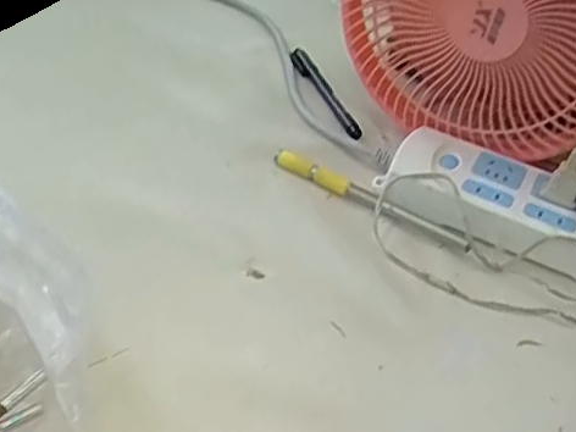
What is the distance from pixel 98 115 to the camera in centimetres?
55.1

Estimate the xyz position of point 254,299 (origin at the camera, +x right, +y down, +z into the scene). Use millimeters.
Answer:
(-19, 47, 398)

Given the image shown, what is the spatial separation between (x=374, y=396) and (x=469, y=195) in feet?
0.555

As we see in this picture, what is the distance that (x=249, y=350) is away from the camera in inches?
14.61

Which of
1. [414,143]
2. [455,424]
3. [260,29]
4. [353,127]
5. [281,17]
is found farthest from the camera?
[281,17]

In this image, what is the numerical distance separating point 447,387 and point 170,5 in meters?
0.461

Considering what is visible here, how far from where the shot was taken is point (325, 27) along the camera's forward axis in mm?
685

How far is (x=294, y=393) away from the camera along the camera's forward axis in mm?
354

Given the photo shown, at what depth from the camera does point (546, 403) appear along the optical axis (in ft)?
1.232

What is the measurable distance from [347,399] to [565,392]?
0.409 feet

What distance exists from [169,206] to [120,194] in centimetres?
3.6

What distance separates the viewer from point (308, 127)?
0.551m

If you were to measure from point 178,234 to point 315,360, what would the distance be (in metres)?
0.122

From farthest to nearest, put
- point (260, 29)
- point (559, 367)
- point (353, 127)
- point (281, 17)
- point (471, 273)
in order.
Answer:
point (281, 17) > point (260, 29) > point (353, 127) > point (471, 273) > point (559, 367)

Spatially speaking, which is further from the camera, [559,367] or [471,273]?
[471,273]

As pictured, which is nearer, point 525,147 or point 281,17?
point 525,147

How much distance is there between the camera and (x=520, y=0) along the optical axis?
1.537 ft

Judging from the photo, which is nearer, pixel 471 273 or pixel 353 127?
pixel 471 273

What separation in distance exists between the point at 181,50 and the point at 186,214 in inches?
9.20

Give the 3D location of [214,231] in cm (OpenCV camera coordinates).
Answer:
(-4.6, 1.0, 44.4)

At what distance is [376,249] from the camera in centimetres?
44.7

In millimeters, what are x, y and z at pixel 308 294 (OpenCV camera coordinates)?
(12, 46, 412)

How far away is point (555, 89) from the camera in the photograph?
0.488 meters
